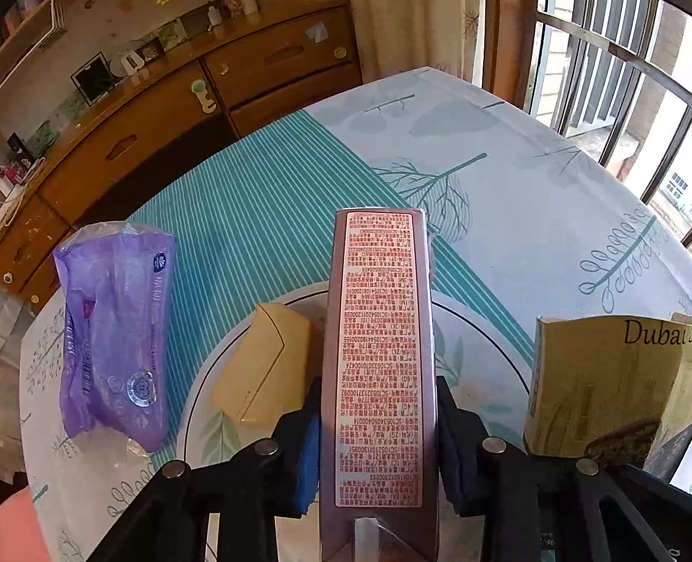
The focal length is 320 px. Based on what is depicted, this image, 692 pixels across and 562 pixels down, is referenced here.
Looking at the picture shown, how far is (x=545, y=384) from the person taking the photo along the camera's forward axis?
0.270 feet

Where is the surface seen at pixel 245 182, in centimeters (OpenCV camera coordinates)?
(-8.5, -8.3, 24.8)

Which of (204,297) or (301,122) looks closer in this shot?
(204,297)

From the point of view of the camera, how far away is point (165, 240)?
175mm

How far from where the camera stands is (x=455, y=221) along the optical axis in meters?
0.18

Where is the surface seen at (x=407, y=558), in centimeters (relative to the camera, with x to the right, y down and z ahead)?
(1.6, 8.1, 6.5)

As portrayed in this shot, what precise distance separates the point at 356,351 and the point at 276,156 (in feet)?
0.71

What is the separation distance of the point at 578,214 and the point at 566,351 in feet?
0.48

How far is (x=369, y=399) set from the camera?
9.1 cm

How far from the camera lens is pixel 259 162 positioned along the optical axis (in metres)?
0.26

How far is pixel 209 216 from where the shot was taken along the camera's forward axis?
237mm

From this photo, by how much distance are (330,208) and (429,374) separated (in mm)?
145

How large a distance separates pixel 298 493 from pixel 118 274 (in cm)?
16.8

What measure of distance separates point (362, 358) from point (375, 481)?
39mm

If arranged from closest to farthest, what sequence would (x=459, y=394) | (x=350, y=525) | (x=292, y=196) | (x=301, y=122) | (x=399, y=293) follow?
(x=350, y=525) < (x=399, y=293) < (x=459, y=394) < (x=292, y=196) < (x=301, y=122)

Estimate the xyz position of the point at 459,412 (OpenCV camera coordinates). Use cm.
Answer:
(3.5, 4.1, 8.8)

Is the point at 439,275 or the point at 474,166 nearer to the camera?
the point at 439,275

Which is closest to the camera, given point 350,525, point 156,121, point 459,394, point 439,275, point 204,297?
point 350,525

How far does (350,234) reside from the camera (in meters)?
0.12

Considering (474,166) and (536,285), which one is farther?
(474,166)

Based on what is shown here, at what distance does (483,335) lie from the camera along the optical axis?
0.474 feet

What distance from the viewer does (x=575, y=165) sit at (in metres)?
0.20

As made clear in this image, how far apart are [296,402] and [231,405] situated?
0.03 m
